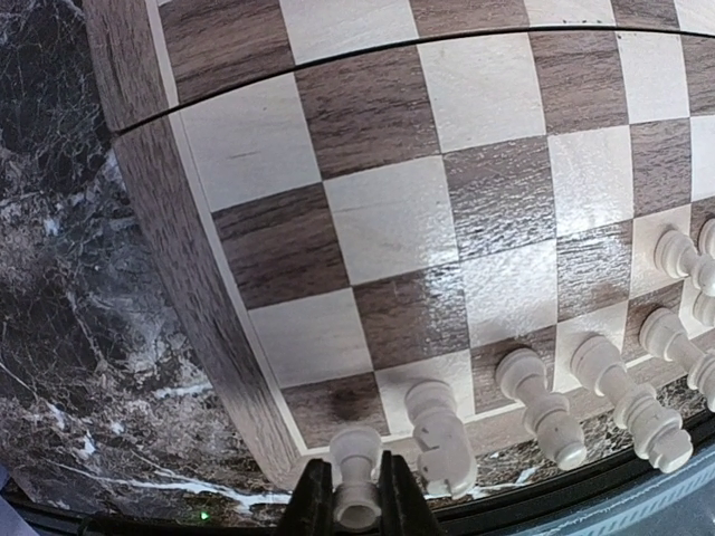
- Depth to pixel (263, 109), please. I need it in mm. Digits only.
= 87
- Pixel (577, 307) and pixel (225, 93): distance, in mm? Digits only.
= 121
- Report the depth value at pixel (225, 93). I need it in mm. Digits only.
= 85
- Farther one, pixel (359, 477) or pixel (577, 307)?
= pixel (577, 307)
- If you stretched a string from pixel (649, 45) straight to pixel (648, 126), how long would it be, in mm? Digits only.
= 26
